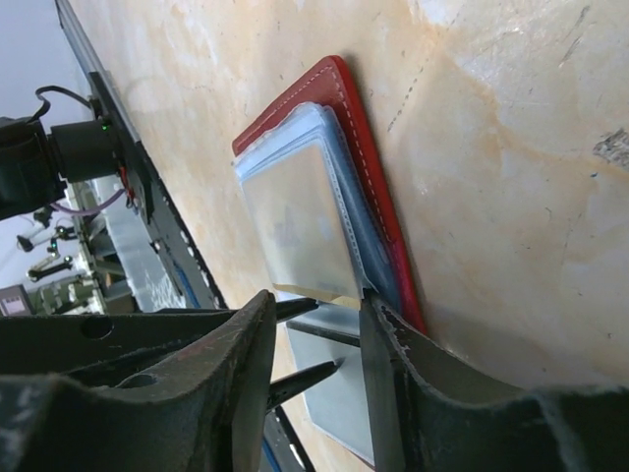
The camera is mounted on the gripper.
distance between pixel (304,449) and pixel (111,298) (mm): 3634
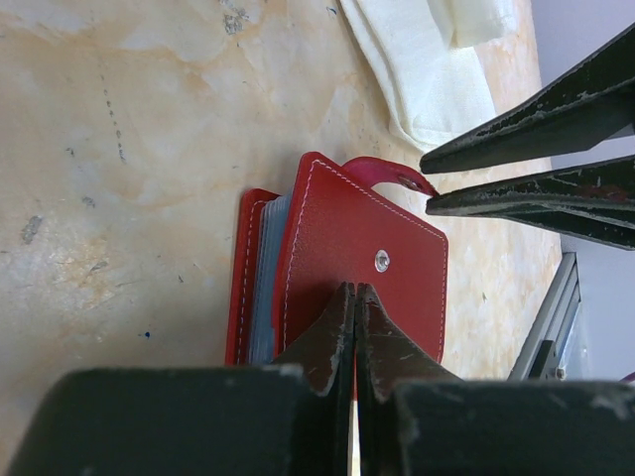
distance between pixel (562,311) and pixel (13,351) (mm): 537
